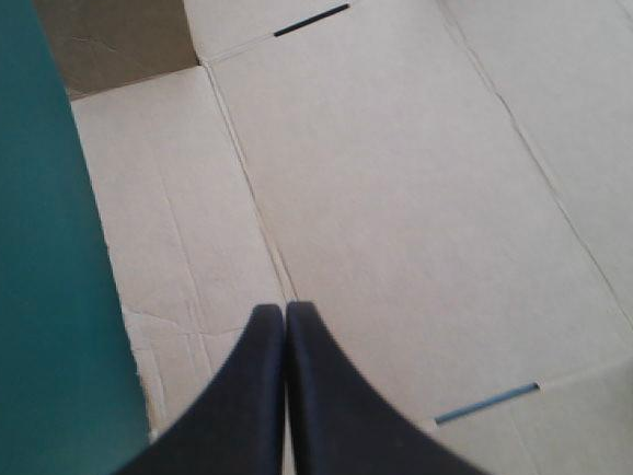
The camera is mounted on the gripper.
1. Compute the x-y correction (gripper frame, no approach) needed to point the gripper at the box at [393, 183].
right 0.075 m / down 0.042 m
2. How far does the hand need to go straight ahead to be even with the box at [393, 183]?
approx. 0.230 m
